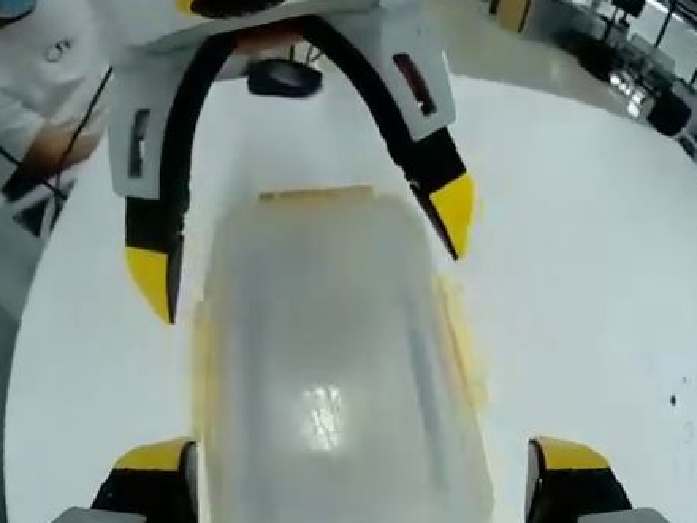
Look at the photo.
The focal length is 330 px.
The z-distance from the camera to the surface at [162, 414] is 174 mm.
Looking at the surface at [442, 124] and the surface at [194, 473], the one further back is the surface at [442, 124].
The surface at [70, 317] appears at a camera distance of 205 mm.
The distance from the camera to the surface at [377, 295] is 226 mm.
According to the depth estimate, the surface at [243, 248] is 245 mm from the camera.
